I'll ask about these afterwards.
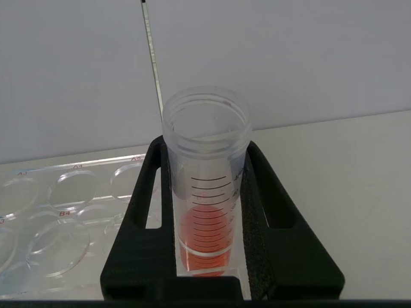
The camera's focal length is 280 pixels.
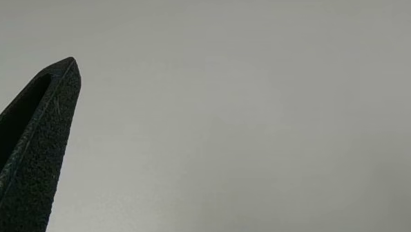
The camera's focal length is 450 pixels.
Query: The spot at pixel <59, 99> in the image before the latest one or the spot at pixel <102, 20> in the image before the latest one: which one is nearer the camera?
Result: spot at pixel <102, 20> in the image before the latest one
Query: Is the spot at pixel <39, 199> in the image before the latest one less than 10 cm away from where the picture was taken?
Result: no
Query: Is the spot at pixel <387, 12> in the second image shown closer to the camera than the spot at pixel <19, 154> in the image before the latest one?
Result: no
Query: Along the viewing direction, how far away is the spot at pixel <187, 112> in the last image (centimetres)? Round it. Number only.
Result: 30
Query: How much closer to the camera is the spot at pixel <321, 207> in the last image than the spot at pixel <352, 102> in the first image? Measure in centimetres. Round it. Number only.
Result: 6
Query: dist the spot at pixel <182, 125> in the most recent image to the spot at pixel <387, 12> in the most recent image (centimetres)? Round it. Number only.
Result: 20
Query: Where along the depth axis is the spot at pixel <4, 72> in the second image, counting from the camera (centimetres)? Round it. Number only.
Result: 34
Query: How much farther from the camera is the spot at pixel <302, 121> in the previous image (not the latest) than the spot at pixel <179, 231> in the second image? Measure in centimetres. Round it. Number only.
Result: 7
